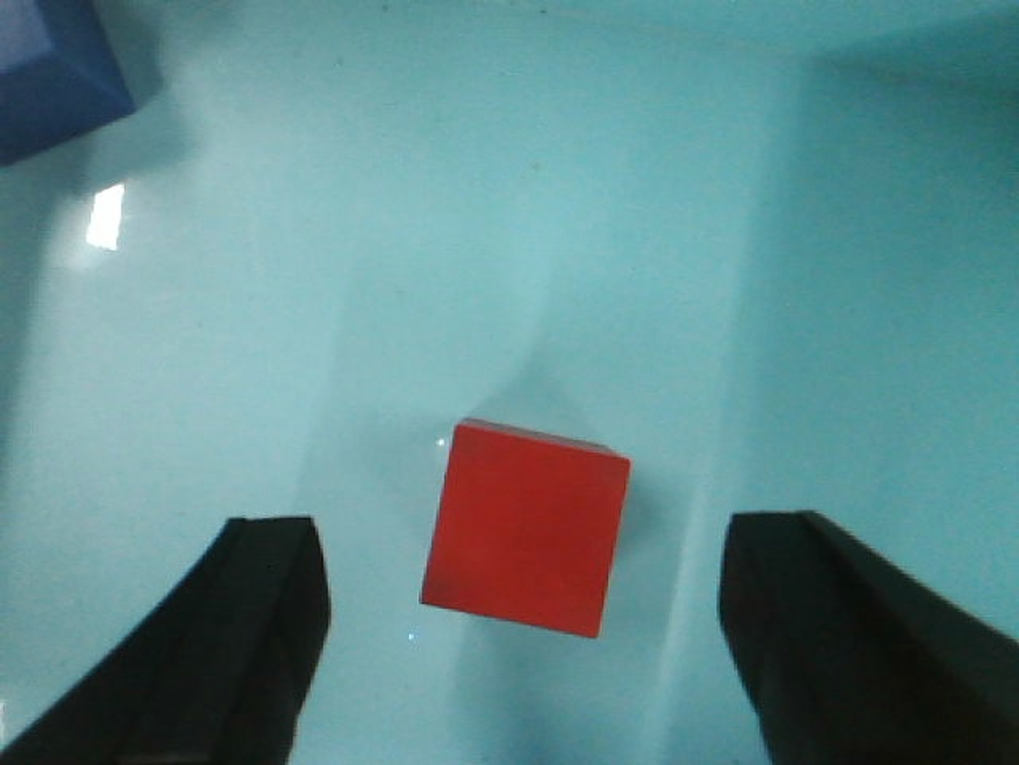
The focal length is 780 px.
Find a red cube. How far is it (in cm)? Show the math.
Pixel: (532, 501)
Edges: (509, 619), (546, 436)
Apparent span = √((546 - 509)² + (619 - 436)²) = 187 px
Real span ≈ 3.6 cm
Distance = focal length · real span / apparent span = 780 · 3.6 / 187 = 15.0 cm
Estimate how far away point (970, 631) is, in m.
0.080
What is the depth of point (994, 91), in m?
0.200
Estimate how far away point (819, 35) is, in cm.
18.7
